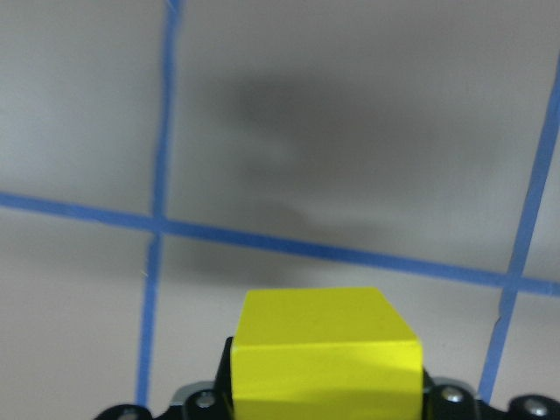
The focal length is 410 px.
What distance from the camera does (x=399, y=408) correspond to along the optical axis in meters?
0.11

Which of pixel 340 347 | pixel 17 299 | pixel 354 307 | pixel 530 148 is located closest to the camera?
pixel 340 347

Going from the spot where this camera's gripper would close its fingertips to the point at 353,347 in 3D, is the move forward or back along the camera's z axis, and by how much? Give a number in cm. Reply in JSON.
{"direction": "back", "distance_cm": 4.9}

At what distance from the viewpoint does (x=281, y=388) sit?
111 mm

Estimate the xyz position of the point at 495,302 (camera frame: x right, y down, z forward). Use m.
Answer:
(0.138, 0.059, 0.262)

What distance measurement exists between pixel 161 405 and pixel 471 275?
228mm

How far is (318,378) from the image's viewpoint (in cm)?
11.1

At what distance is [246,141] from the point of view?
25.9cm

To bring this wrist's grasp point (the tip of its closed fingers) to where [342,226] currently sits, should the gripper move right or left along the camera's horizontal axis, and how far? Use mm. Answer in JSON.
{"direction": "right", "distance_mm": 27}

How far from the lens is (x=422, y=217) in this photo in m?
0.26

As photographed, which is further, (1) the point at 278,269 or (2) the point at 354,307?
(1) the point at 278,269

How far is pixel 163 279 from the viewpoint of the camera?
0.27 metres

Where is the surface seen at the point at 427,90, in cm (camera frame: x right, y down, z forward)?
(8.8, -7.4, 24.6)

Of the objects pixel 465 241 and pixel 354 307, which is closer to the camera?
pixel 354 307

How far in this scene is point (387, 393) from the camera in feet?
0.36

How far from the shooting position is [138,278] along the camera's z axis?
274mm

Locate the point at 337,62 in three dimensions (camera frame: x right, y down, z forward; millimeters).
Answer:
(34, -91, 248)

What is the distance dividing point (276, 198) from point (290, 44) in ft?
0.31

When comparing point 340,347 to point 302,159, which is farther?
point 302,159

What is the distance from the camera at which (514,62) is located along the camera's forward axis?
24.0cm

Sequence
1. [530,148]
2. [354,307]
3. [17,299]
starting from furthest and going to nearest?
1. [17,299]
2. [530,148]
3. [354,307]

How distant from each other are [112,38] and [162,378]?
229 mm

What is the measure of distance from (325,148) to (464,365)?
0.556 feet

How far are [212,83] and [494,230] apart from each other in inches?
7.91

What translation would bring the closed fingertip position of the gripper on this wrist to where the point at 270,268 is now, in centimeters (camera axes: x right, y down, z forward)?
(-2.0, -2.0, 10.9)

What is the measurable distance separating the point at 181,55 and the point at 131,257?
0.14 m

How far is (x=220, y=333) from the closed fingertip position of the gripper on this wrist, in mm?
132
